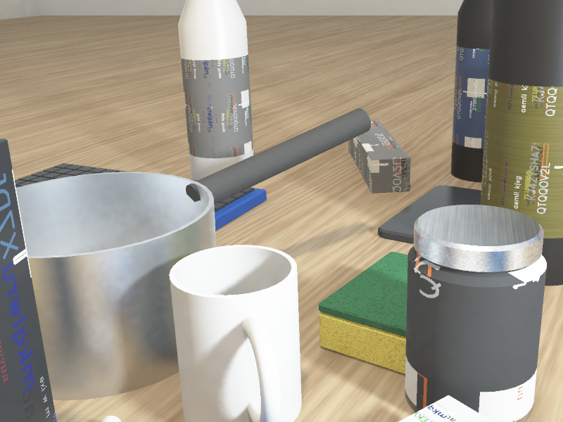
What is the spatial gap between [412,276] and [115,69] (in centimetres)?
161.6

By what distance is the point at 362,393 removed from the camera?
1.363ft

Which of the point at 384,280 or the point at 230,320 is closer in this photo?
the point at 230,320

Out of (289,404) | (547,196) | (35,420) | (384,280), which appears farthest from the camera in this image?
(547,196)

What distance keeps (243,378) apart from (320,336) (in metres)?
0.109

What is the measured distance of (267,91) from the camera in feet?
4.701

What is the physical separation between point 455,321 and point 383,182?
42.4 cm

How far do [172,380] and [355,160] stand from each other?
51.3 cm

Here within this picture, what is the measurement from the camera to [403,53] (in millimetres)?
1931

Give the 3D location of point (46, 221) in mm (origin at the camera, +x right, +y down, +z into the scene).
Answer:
(-181, 8, 536)

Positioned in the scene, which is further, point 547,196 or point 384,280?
point 547,196

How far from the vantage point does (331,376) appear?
1.423 feet

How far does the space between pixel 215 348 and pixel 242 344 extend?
1.4cm

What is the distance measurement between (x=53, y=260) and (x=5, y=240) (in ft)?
0.270

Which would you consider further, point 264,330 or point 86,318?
point 86,318

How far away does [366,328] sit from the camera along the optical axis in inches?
17.25

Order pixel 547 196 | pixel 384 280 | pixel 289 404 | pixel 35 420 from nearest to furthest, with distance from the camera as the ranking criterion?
pixel 35 420
pixel 289 404
pixel 384 280
pixel 547 196

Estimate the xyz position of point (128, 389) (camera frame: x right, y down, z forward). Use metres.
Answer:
(-0.094, 0.110, 0.426)

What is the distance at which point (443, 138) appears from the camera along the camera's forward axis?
99.8 cm

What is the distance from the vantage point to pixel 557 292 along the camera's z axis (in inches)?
20.86

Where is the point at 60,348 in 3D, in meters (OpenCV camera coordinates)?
(-0.130, 0.081, 0.408)

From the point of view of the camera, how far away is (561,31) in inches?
18.78

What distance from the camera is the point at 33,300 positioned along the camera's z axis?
33.1 centimetres
